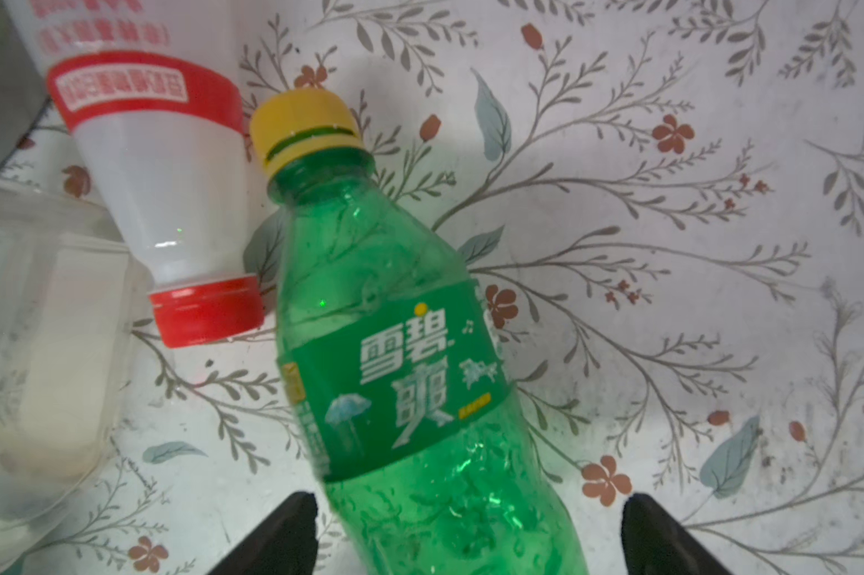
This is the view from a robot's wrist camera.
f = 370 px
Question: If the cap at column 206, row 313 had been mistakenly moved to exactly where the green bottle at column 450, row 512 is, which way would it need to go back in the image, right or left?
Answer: Left.

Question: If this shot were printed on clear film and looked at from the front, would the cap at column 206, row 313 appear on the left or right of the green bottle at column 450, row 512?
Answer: Left.

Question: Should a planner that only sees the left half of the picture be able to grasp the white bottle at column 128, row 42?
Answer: Yes.

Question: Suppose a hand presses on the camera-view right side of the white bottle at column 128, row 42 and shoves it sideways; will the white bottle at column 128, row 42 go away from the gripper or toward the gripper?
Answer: Away from the gripper.

